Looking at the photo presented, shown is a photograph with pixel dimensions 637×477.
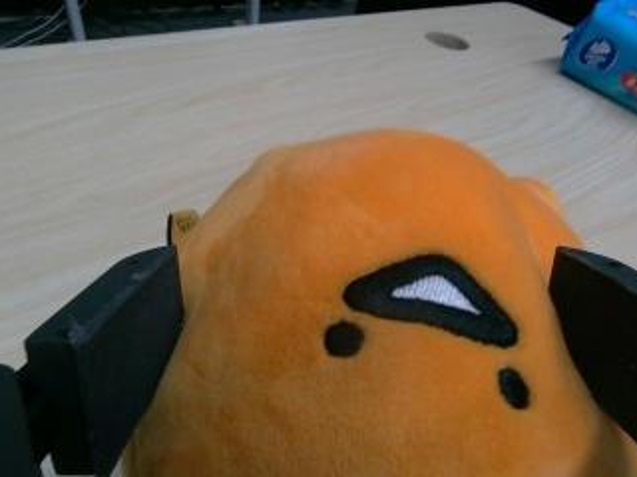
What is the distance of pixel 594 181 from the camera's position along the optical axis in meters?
0.305

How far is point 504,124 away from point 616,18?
17.6cm

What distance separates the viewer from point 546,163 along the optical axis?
12.24 inches

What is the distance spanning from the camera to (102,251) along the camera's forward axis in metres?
0.197

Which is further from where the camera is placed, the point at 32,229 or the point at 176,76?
the point at 176,76

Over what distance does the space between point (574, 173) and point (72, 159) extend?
12.88 inches

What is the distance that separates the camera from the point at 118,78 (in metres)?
0.306

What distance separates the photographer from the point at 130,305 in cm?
7.1

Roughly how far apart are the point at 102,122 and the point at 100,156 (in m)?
0.035

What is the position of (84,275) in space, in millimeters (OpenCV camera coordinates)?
(-100, 16, 186)

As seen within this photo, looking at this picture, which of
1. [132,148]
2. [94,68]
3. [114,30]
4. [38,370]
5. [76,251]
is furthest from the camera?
[114,30]

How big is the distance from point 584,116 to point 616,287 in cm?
37.4

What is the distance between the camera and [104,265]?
19.2 cm

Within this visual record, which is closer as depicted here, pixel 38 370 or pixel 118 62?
pixel 38 370

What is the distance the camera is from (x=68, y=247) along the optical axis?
19.6 cm

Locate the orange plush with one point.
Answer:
(381,328)

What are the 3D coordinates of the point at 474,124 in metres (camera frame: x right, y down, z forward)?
(0.123, -0.090, 0.339)

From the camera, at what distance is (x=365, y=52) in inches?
15.98
